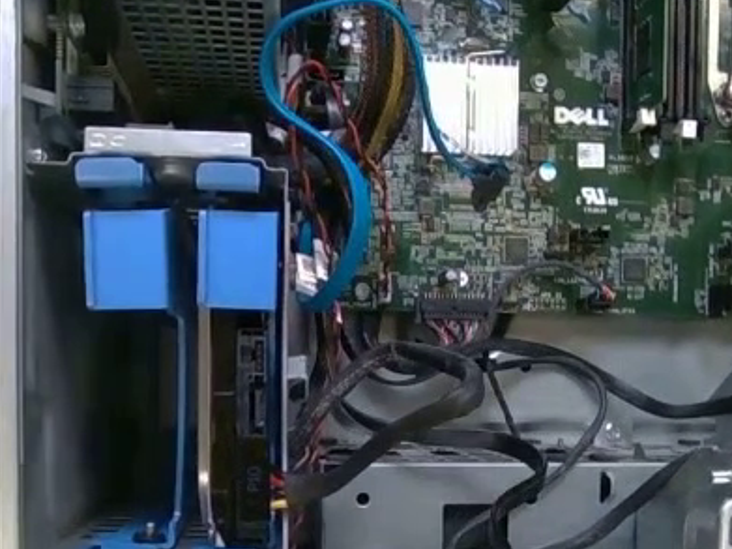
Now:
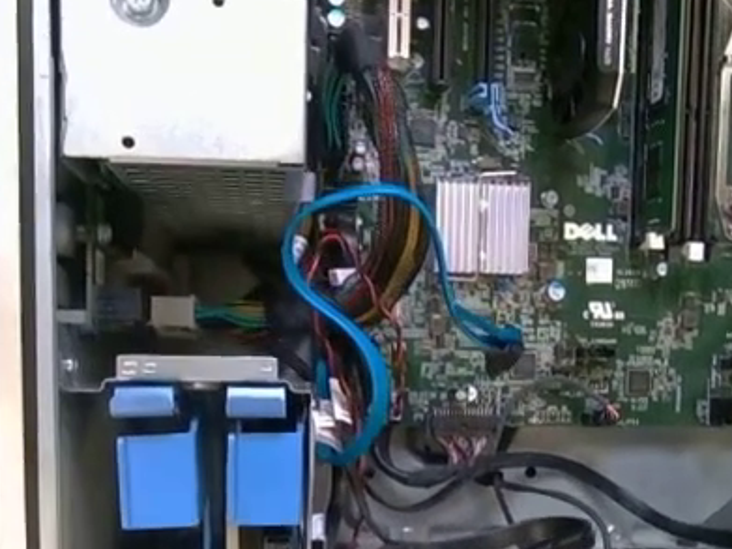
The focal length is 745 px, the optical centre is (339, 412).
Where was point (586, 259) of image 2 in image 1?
[578, 144]
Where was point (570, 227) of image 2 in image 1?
[560, 111]
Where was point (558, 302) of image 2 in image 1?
[550, 184]
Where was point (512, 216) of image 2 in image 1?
[500, 96]
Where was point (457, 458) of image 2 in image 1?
[449, 341]
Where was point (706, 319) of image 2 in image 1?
[702, 207]
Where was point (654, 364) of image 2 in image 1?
[649, 252]
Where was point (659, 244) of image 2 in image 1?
[652, 120]
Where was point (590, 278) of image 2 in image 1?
[582, 163]
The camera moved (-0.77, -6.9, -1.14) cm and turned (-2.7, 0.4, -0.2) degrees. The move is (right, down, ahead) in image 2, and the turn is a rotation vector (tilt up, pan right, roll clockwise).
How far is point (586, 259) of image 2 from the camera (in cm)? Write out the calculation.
Match in image 1: (578, 144)
Lens distortion: small
Corrected for the turn = (578, 144) rotated by (2.7, -0.4, 0.2) degrees = (578, 105)
Parallax in y = 105 − 259 = -154 px
Pixels from centre = 105 − 412 = -307 px
Depth = (focal length × move down − pixels from centre × move ahead) ÷ parallax = (745 × (-6.9) − (-307) × (-1.14)) ÷ (-154) = (-5140.5 − 349.98) ÷ (-154) = -5490.48 ÷ (-154) = 35.7 cm
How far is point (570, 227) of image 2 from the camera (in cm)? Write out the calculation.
Match in image 1: (560, 111)
Lens distortion: small
Corrected for the turn = (560, 111) rotated by (2.7, -0.4, 0.2) degrees = (560, 71)
Parallax in y = 71 − 227 = -156 px
Pixels from centre = 71 − 412 = -341 px
Depth = (focal length × move down − pixels from centre × move ahead) ÷ parallax = (745 × (-6.9) − (-341) × (-1.14)) ÷ (-156) = (-5140.5 − 388.74) ÷ (-156) = -5529.24 ÷ (-156) = 35.4 cm
